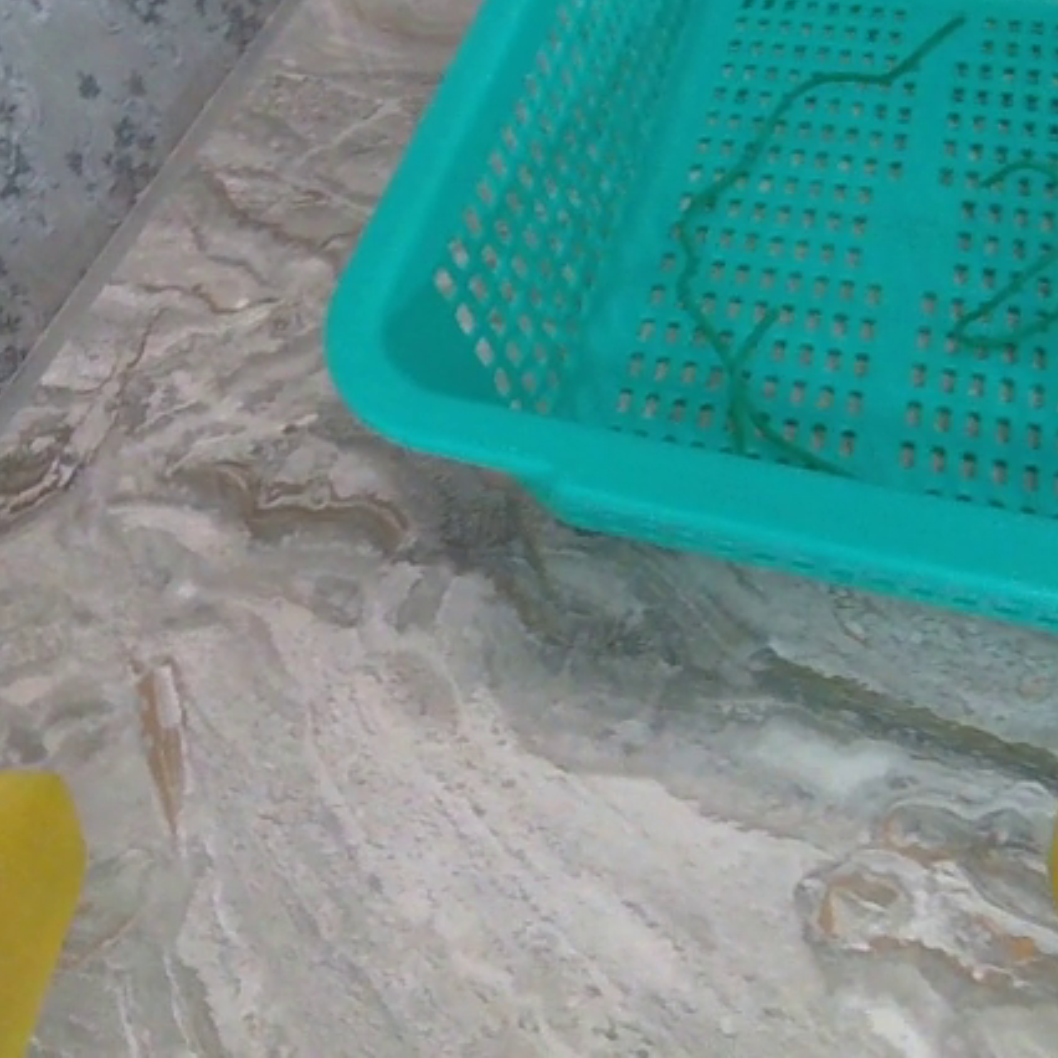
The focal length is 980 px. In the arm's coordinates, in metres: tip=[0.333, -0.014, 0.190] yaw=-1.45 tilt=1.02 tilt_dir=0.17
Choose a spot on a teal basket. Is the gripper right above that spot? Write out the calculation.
Teal basket: at (848, 227)
Where the gripper would land: (621, 989)
Offset right in the picture ≈ 0.089 m
Offset up in the picture ≈ 0.238 m
Picture right, in the arm's axes = (cos(yaw), sin(yaw)) = (cos(-1.45), sin(-1.45)) = (0.121, -0.993)
Picture up, in the arm's axes = (-sin(yaw), cos(yaw)) = (0.993, 0.121)
Move = offset right × picture right + offset up × picture up = 0.089 × (0.121, -0.993) + 0.238 × (0.993, 0.121) = (0.247, -0.060) m
Goal = tip + move = (0.333, -0.014) + (0.247, -0.060) = (0.580, -0.074) m
Distance to move = √(0.247² + (-0.060)²) = 0.254 m
Lined up (within 0.02 m)? 0.254 ≥ 0.02, so no
